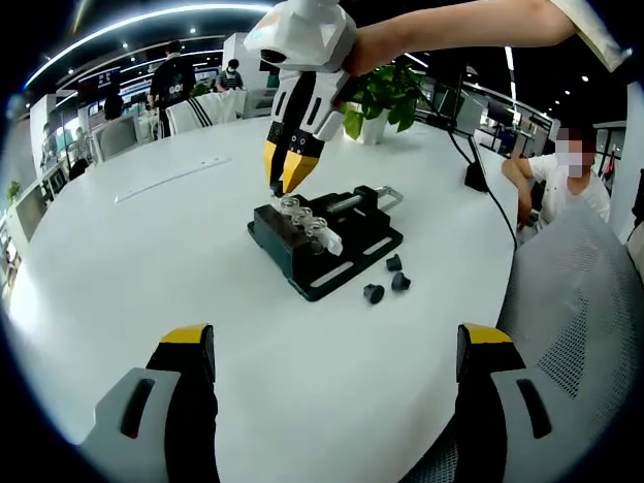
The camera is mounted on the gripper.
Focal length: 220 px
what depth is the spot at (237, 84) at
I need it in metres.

Its depth is about 2.892 m.

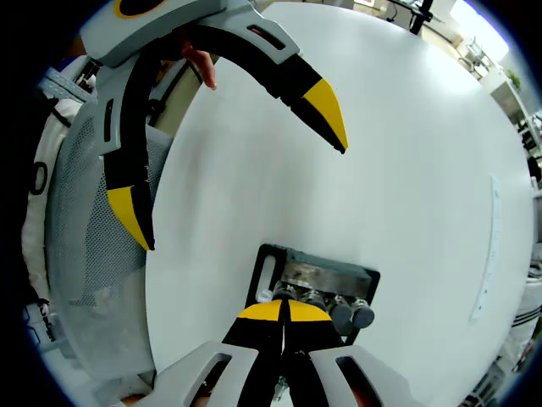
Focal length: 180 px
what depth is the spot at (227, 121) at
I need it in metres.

Its depth is about 0.204 m.

